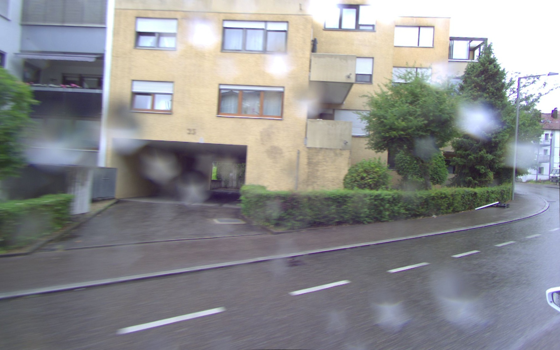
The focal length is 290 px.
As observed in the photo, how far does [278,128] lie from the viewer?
41.2 feet

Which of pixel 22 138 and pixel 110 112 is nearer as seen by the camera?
pixel 22 138

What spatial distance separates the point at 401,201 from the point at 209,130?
839 cm

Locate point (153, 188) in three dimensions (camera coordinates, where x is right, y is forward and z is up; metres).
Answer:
(-7.67, 17.11, -0.67)

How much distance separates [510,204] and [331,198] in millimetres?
13329

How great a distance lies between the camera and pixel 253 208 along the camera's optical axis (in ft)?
29.5

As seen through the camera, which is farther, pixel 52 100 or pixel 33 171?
pixel 52 100

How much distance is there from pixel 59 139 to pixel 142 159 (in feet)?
15.2

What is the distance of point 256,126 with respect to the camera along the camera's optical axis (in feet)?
41.4

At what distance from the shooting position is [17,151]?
5.98m

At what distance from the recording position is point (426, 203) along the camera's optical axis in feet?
36.5

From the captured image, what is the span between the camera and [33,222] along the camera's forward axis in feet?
19.2

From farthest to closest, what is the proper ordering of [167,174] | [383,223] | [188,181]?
[188,181] → [167,174] → [383,223]

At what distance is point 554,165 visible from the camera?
41.2 meters

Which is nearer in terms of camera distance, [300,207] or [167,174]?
[300,207]

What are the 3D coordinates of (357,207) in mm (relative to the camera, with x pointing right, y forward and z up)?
(2372, 9068, -918)

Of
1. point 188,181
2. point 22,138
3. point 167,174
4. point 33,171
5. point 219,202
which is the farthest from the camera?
point 188,181

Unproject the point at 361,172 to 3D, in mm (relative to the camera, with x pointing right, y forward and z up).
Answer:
(2943, 10667, 162)

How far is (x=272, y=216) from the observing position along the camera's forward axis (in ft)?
26.1

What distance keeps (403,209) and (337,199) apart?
9.75 feet

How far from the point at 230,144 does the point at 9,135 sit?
8.46 metres

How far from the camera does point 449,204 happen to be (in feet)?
40.0

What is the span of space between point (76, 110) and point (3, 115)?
331 inches
